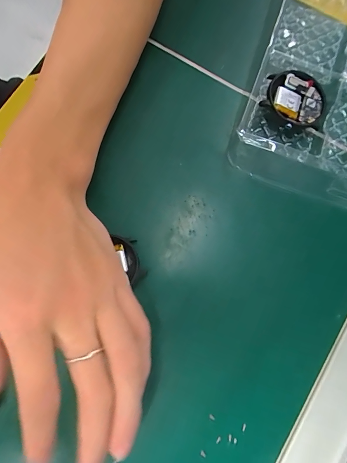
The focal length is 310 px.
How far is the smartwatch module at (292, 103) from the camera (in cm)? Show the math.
Endpoints: (259, 102), (326, 102)
True span ≈ 5.0 cm
Apparent span = 326 − 259 = 67 px
Distance = focal length × true span / apparent span = 310 × 5.0 / 67 = 23.1 cm
